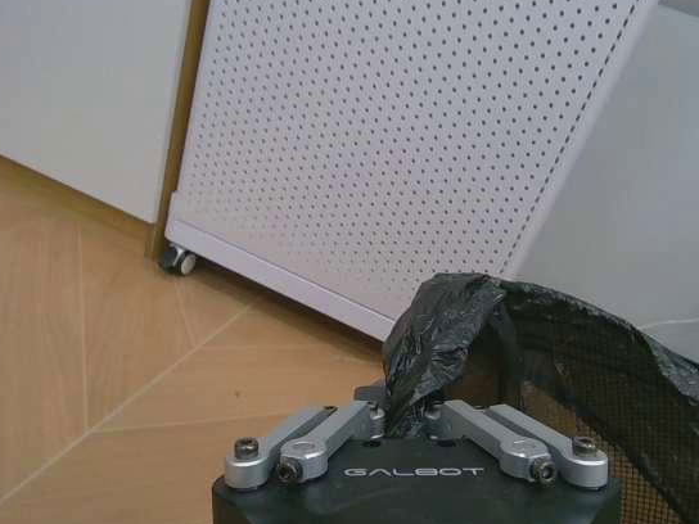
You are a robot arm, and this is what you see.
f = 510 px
Prompt: Which sits closer to the camera, the surface at x=649, y=379 or the surface at x=549, y=222, in this frame?
Response: surface at x=649, y=379

Prompt: in the picture how much farther away the surface at x=81, y=436 is than the surface at x=557, y=315
(Unit: cm) Roughly is fine. Number only.
Response: 29

Prompt: How far from the camera would you say the surface at x=577, y=356 is in cm? Roughly is fine. Number only.
Response: 26

Prompt: Measure how far the surface at x=577, y=356 and the surface at x=198, y=197 are from each other. (Unit: cm) Roughly is fine. Number only.
Response: 70

Prompt: Checking: how far is the surface at x=333, y=251 from my camera right now in cm? Roughly is fine. Number only.
Response: 78

